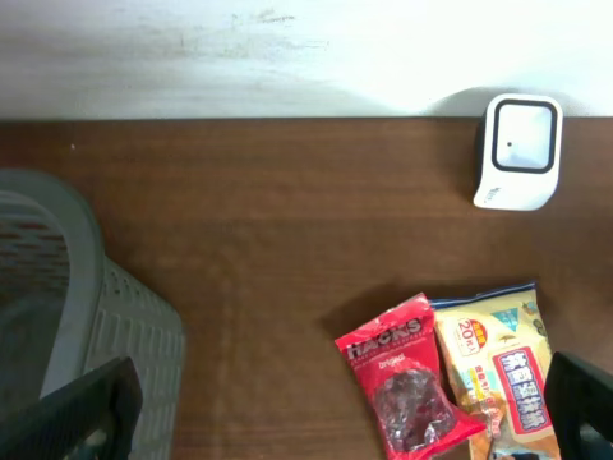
Find the distance between the point at (x=199, y=60) and the camera. (Unit: metres) -> 0.51 meters
So how far is the point at (x=231, y=325) from the point at (x=410, y=109) (metres)? -> 0.37 meters
What's the camera depth reading for the point at (x=410, y=109) (metres)? -> 0.57 meters
What is the range offset of the point at (x=161, y=165) behind the point at (x=231, y=325) (metres)? -> 0.08 meters
